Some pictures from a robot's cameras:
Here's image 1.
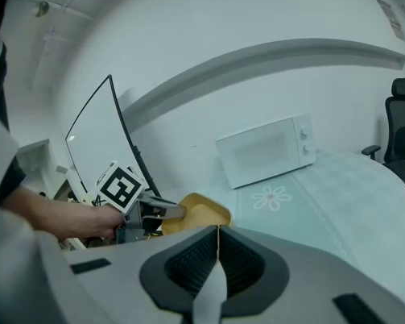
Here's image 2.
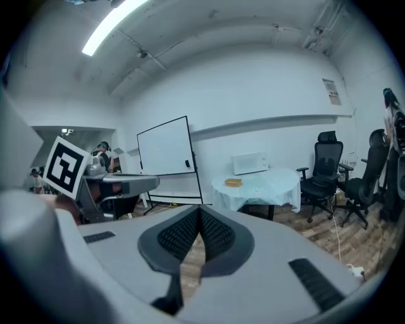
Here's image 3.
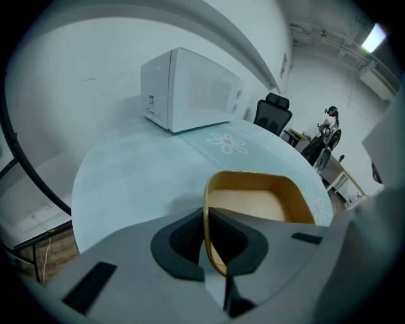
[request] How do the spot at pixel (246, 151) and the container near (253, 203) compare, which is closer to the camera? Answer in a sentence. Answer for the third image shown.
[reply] The container near (253, 203) is nearer the lens.
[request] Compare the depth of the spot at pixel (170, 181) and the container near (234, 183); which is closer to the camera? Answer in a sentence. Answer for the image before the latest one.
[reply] The closer one is the container near (234, 183).
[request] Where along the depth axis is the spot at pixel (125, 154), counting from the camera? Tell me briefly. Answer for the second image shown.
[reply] Roughly 218.3 centimeters from the viewpoint.
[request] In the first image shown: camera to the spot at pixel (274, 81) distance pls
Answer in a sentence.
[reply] It's roughly 67.1 centimeters from the lens.
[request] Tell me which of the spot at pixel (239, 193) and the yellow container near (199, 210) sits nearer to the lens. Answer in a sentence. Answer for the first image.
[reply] That would be the yellow container near (199, 210).
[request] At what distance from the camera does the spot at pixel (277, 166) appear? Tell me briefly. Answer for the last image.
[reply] Roughly 27.8 centimeters.
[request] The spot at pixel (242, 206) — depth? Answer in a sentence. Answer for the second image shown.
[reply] That's 66.6 centimeters.
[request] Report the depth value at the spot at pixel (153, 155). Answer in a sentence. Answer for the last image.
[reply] The spot at pixel (153, 155) sits about 22.1 centimeters away.
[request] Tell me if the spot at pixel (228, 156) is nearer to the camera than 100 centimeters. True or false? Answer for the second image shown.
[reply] False
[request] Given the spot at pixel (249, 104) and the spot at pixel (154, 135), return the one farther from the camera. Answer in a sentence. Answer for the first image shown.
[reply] The spot at pixel (154, 135) lies farther out.
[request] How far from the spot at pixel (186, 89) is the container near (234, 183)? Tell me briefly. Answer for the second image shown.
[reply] approx 173.7 centimeters
